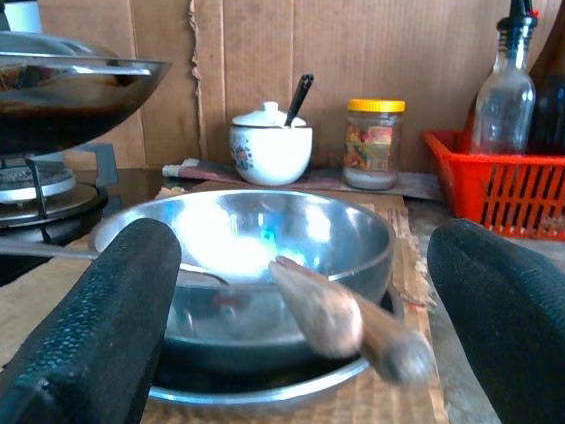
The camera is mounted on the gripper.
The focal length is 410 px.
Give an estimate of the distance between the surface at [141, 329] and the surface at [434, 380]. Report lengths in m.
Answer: 0.160 metres
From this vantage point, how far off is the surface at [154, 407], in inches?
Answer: 6.5 inches
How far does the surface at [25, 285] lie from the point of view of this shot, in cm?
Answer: 26.9 centimetres
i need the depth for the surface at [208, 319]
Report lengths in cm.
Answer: 14.9 centimetres
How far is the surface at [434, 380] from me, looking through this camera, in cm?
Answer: 18.9 centimetres
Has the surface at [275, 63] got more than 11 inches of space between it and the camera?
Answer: Yes
